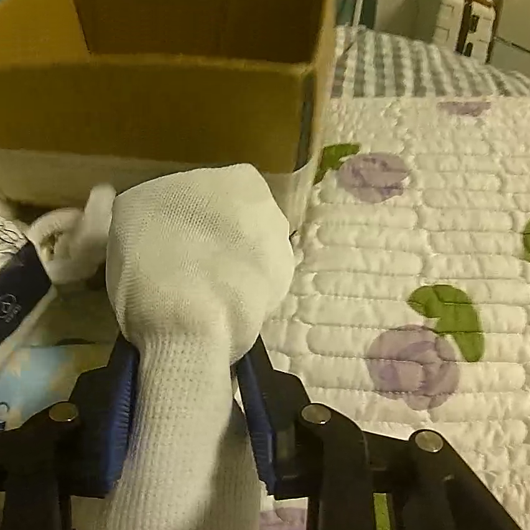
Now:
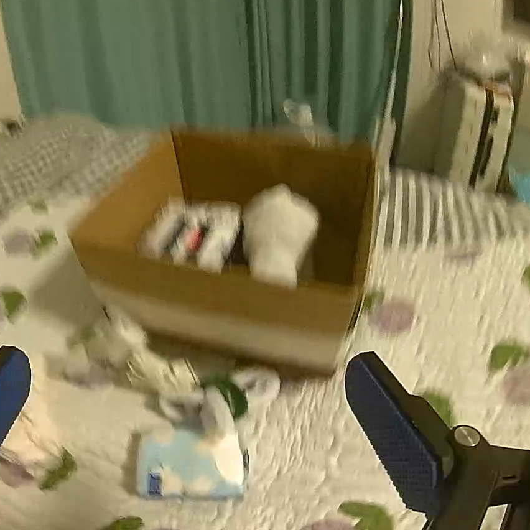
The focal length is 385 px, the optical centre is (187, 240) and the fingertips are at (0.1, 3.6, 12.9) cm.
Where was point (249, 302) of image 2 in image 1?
[144, 117]
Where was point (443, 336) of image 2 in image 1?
[451, 205]
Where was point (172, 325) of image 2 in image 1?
[40, 187]
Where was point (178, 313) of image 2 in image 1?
[46, 164]
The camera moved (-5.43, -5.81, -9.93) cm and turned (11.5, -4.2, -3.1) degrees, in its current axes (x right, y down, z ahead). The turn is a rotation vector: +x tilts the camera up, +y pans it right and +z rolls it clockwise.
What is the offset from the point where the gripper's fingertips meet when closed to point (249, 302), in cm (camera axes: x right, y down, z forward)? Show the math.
Same point in image 1: (144, 117)
Lens distortion: small
With the camera's turn undone = (144, 117) rotated by (-11.5, 4.2, 3.1) degrees = (178, 197)
Parallax in y = 197 − 302 = -105 px
Pixels from centre = 197 − 240 = -43 px
Depth = (focal length × move down − pixels from centre × move ahead) / parallax = (385 × (-5.81) − (-43) × (-9.93)) / (-105) = (-2236.85 − 426.99) / (-105) = -2663.84 / (-105) = 25.4 cm
Right of the camera = (x − centre x) × depth / focal length = (249 − 187) × 25.4 / 385 = 4.1 cm
Down from the camera = (y − centre y) × depth / focal length = (302 − 240) × 25.4 / 385 = 4.1 cm
Offset = (right, down, depth) − fingertips = (4.1, 4.1, 25.4) − (0.1, 3.6, 12.9) = (4.0, 0.5, 12.5) cm
Would the fingertips close on that exact spot? no
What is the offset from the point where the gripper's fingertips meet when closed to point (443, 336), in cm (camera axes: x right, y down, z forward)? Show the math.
Same point in image 1: (451, 205)
Lens distortion: too large to triangulate
Estimated depth ≈ 27.1 cm
Right of the camera ≈ 22.0 cm
Down from the camera ≈ 8.2 cm
Offset = (right, down, depth) − fingertips = (22.0, 8.2, 27.1) − (0.1, 3.6, 12.9) = (21.9, 4.6, 14.2) cm
Would the fingertips close on that exact spot? no
